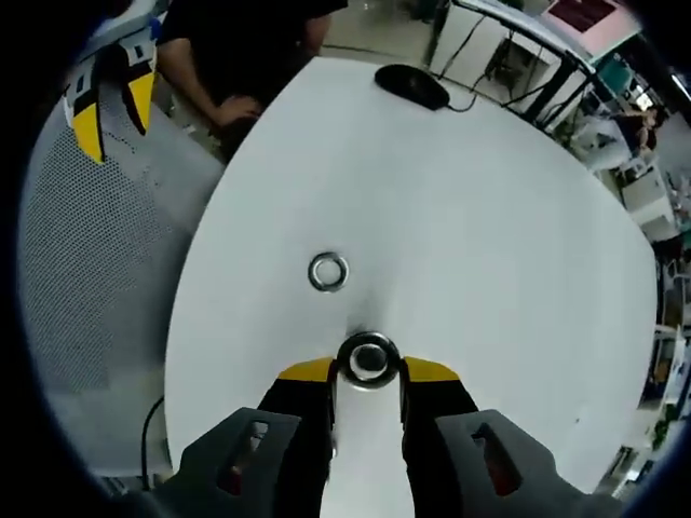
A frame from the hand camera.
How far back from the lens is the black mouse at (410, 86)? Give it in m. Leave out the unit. 0.237
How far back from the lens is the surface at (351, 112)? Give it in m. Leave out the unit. 0.245
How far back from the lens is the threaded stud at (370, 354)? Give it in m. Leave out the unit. 0.128
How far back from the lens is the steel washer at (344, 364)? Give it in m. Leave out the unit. 0.126
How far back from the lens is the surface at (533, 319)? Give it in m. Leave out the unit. 0.201
